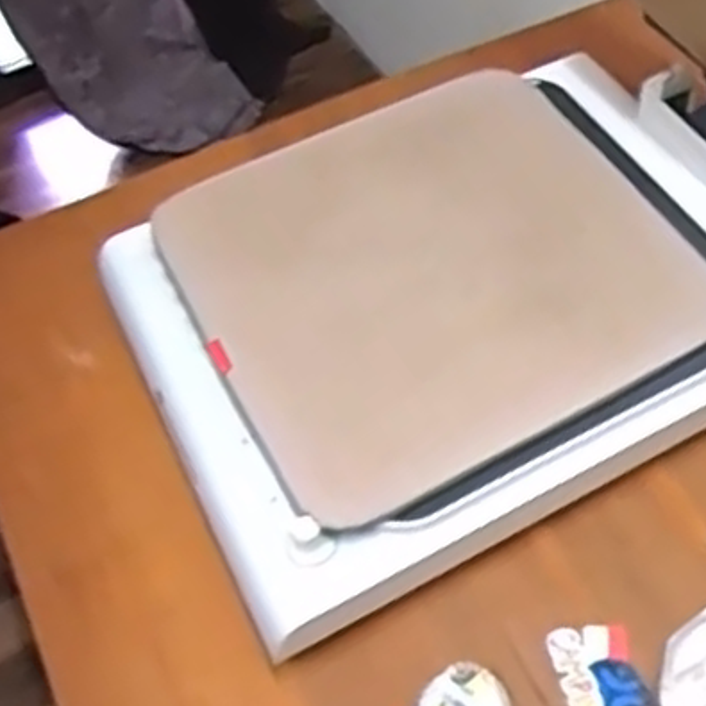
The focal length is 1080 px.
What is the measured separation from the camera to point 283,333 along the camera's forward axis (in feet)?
2.95

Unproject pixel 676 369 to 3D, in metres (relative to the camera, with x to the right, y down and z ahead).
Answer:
(0.260, 0.013, 0.856)

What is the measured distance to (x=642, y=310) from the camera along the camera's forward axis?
0.90 meters

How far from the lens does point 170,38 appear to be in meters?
2.61

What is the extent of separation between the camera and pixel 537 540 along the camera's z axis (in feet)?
2.88

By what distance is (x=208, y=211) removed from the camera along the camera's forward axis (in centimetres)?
98.3

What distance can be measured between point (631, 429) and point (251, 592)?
0.31 m

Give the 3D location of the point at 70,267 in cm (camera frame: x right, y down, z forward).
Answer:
(-28.8, -9.1, 114.5)

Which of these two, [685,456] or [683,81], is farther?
[683,81]

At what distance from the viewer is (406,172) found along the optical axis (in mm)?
1001

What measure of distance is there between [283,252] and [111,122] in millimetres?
1636

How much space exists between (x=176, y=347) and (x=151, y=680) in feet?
0.87

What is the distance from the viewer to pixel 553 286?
36.59 inches

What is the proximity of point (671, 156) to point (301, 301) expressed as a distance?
0.40 metres

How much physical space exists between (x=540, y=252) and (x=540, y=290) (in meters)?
0.04

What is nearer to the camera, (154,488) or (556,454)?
(556,454)

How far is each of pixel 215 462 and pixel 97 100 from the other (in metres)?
1.73

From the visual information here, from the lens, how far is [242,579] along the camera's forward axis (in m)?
0.83

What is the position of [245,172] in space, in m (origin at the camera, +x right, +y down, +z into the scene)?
(-0.100, -0.171, 1.021)

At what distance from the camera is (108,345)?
1.07 m
